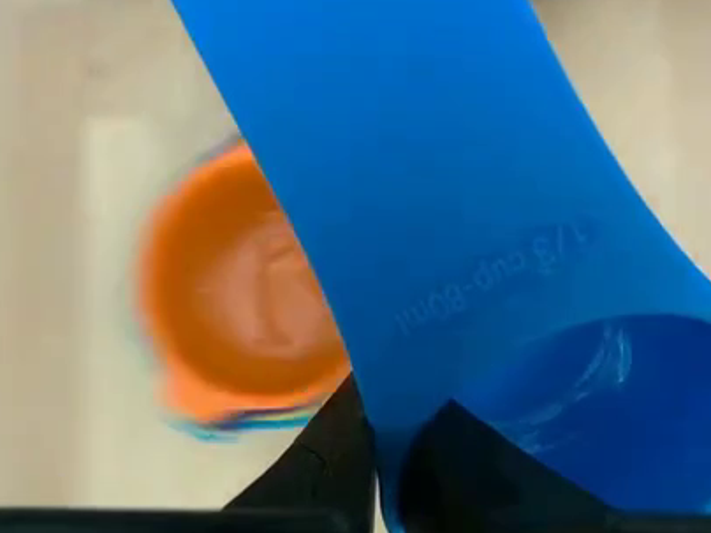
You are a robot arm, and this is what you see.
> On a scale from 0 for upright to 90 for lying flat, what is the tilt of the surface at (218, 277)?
~50 degrees
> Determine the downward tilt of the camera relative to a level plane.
~82 degrees
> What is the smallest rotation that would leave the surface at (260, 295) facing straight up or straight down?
~17 degrees
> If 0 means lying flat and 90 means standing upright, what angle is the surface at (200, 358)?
~55 degrees
